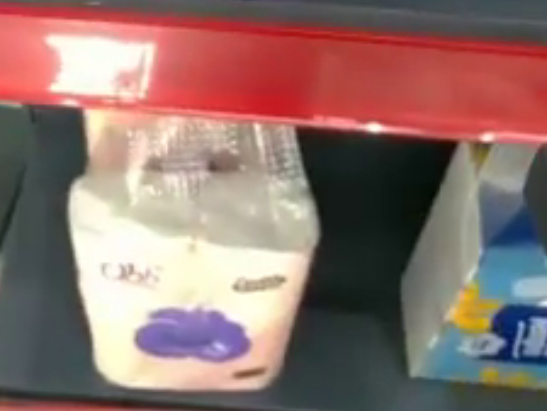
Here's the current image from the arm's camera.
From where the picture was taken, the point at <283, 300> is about 21.7 in away.
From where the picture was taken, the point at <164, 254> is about 20.2 in away.
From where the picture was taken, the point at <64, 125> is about 30.1 in away.
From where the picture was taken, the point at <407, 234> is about 29.3 in away.
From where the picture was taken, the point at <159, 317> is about 22.0 in away.
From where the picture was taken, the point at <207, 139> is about 20.4 in away.
